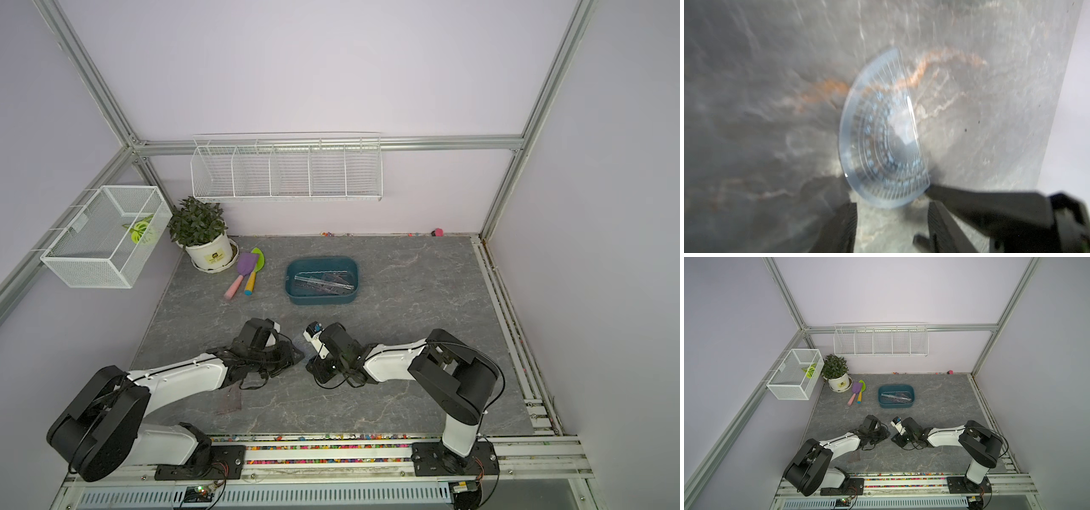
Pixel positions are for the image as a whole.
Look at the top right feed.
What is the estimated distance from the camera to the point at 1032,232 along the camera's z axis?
10.7 cm

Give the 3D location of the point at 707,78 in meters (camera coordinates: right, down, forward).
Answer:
(-0.059, -0.015, 0.054)

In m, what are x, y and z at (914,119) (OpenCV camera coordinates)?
(0.019, -0.005, 0.117)

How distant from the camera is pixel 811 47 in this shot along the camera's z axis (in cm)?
7.0

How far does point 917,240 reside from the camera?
0.465 feet

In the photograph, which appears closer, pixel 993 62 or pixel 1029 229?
pixel 1029 229

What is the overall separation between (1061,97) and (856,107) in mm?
655

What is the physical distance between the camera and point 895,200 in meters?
0.123

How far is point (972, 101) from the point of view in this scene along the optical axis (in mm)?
162

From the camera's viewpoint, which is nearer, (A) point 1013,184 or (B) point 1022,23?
(B) point 1022,23

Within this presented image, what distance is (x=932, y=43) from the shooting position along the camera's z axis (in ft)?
0.369

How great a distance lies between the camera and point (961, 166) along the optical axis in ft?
0.574

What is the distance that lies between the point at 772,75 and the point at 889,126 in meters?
0.065

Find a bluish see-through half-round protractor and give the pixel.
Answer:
(881, 137)

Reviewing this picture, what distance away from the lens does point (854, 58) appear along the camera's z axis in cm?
8.2

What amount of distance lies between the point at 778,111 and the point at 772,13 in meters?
0.035

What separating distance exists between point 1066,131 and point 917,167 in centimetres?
60.5

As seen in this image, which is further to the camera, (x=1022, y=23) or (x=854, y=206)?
(x=1022, y=23)
